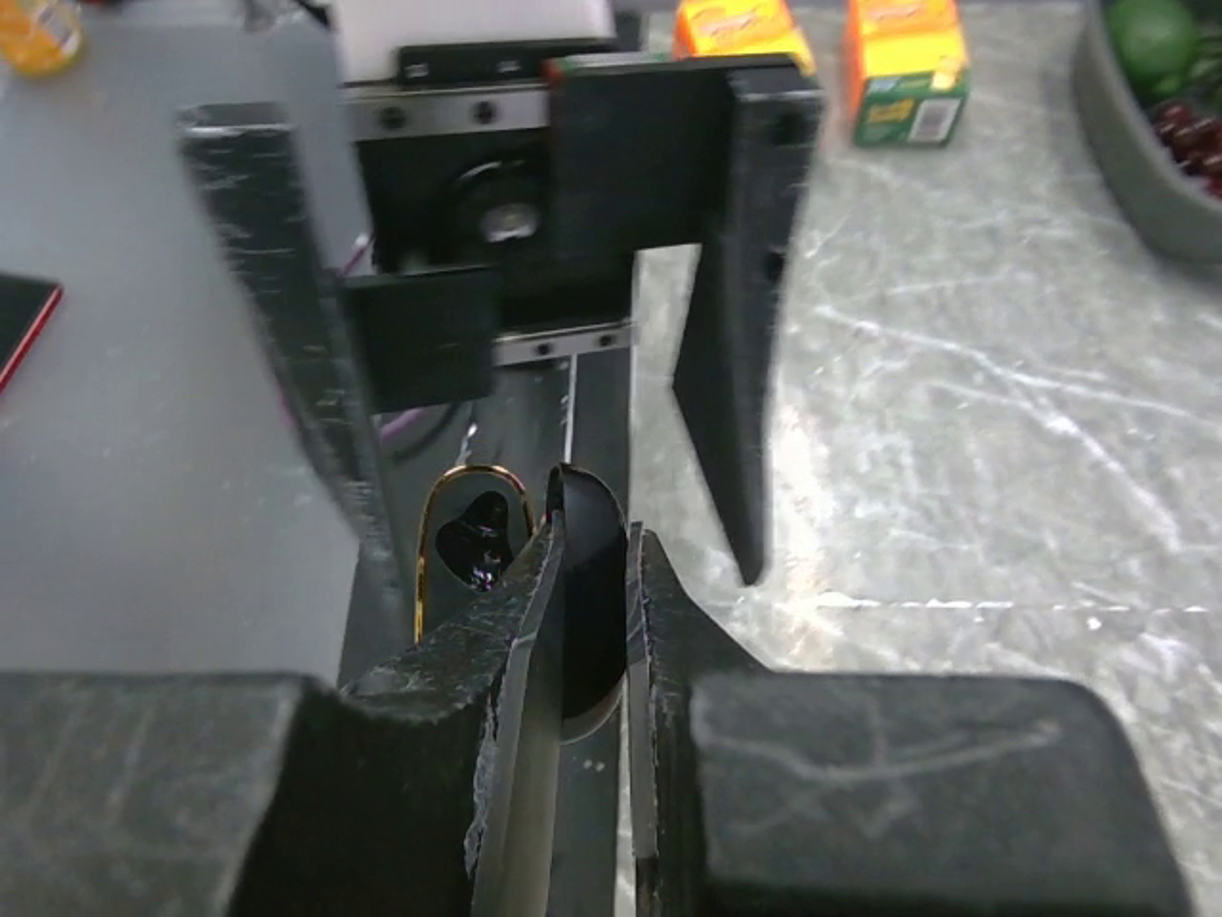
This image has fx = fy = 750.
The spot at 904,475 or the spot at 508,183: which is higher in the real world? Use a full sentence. The one that's higher is the spot at 508,183.
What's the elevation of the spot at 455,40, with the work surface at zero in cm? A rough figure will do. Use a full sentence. Measured up from the work surface, the spot at 455,40 is at 31 centimeters.
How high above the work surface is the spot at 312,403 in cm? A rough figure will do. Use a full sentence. Relative to the work surface, the height of the spot at 312,403 is 28 centimeters.
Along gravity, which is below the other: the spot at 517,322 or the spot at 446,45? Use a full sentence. The one that's lower is the spot at 517,322.
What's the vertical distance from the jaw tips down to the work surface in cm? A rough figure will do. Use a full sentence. The tool tip's height over the work surface is 27 centimeters.
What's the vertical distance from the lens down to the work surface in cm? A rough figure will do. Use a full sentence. The camera is 42 centimeters above the work surface.
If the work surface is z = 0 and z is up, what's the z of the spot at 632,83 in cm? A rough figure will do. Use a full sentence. Measured up from the work surface, the spot at 632,83 is at 30 centimeters.
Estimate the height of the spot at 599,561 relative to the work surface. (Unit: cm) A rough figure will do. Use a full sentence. Measured up from the work surface, the spot at 599,561 is at 28 centimeters.
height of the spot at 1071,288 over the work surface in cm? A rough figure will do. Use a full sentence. The spot at 1071,288 is 0 centimeters above the work surface.
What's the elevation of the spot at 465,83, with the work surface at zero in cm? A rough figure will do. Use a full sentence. The spot at 465,83 is 30 centimeters above the work surface.
